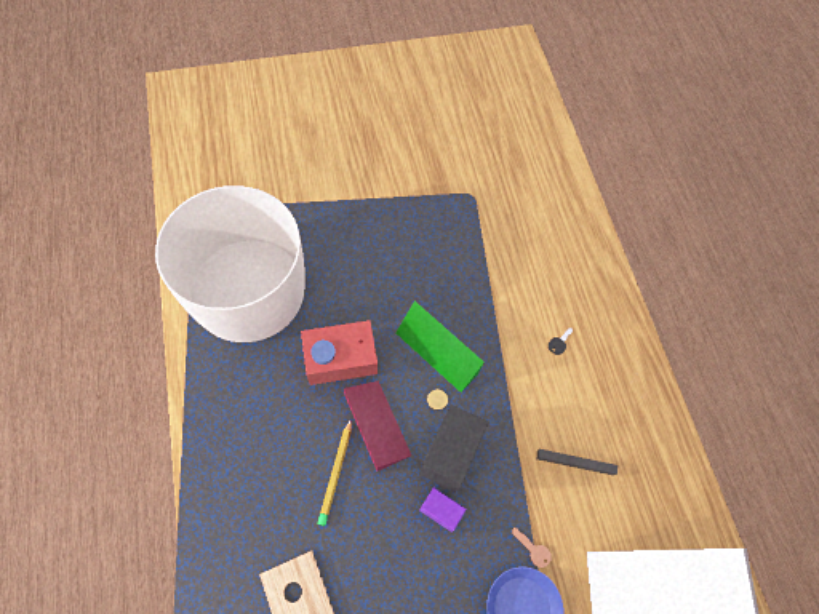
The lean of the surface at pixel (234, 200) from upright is 1 deg.
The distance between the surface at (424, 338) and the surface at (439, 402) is 0.08 meters.
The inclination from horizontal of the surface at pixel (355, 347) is 1 deg.
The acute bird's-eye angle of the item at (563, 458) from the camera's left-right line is 11 deg.
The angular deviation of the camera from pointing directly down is 24 deg.
